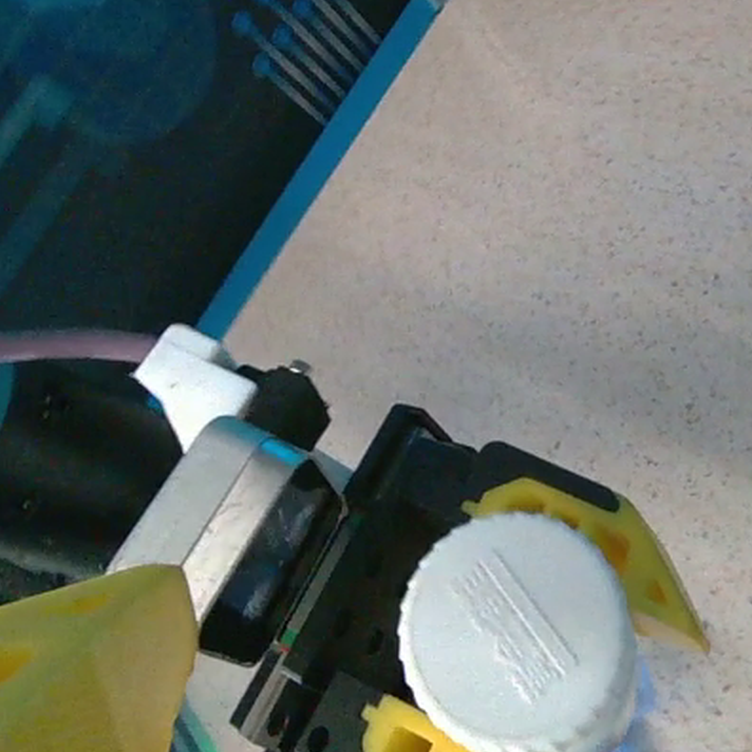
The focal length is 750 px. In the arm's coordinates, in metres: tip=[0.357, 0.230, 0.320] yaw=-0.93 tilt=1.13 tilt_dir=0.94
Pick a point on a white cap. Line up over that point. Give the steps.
White cap: at (515, 621)
Spot straight below the gripper: (621, 650)
Error right in the picture ≈ -0.017 m
Error up in the picture ≈ 0.005 m
Picture right, in the arm's axes = (cos(yaw), sin(yaw)) = (cos(-0.93), sin(-0.93)) = (0.598, -0.802)
Picture up, in the arm's axes = (-sin(yaw), cos(yaw)) = (0.802, 0.598)
Move = error right · picture right + error up · picture up = -0.017 · (0.598, -0.802) + 0.005 · (0.802, 0.598) = (-0.006, 0.017) m
New position = tip + move = (0.357, 0.230) + (-0.006, 0.017) = (0.351, 0.247) m
Distance to move = √((-0.006)² + 0.017²) = 0.018 m
Lined up before moving (within 0.02 m)? 0.018 < 0.02, so yes
